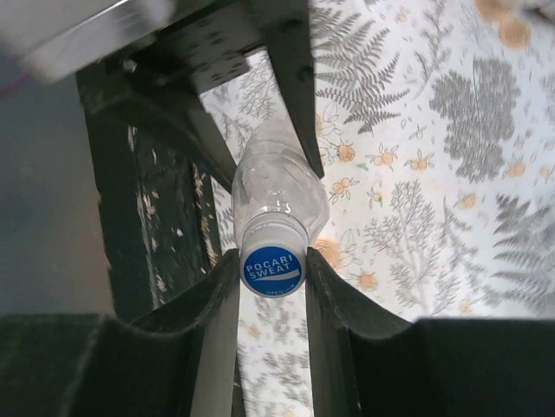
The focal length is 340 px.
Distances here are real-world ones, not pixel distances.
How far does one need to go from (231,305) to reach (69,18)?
0.080 meters

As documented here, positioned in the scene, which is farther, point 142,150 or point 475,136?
point 142,150

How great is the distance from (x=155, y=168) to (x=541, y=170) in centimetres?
41.9

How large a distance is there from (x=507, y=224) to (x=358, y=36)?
25.5cm

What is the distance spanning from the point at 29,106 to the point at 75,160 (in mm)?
99

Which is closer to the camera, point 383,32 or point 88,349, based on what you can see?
point 88,349

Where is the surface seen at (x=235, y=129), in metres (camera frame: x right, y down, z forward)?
(-0.048, -0.094, 0.390)

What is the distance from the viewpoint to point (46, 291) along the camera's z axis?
0.415 meters

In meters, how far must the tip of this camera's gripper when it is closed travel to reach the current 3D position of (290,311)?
0.240

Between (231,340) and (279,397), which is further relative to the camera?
(279,397)

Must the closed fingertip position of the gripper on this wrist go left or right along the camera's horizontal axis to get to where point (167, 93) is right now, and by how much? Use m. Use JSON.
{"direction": "left", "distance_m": 0.054}

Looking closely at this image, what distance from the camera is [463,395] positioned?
0.029 metres

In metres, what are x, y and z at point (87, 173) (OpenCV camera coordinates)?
(-0.233, -0.048, 0.414)

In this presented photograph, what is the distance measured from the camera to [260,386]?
37.2 centimetres

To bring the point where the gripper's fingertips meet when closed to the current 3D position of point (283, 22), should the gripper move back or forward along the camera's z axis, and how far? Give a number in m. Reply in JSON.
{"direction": "back", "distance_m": 0.024}

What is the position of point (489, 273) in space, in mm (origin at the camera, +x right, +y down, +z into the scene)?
(216, 62, 345)

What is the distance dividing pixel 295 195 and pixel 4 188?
43.8 cm

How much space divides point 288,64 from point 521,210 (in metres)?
0.317

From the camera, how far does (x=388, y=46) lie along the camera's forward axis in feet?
1.215

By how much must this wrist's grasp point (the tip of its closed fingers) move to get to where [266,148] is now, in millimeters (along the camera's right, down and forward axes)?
(-5, -57, 54)

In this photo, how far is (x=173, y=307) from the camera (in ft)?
0.271

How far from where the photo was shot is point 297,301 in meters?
0.371

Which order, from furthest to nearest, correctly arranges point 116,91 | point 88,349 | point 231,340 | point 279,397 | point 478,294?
point 279,397, point 478,294, point 116,91, point 231,340, point 88,349

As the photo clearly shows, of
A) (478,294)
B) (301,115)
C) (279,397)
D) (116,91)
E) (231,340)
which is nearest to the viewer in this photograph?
(231,340)

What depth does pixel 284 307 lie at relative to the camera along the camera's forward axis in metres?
0.372

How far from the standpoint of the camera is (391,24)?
37.1 centimetres

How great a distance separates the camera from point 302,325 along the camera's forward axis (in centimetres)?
36.9
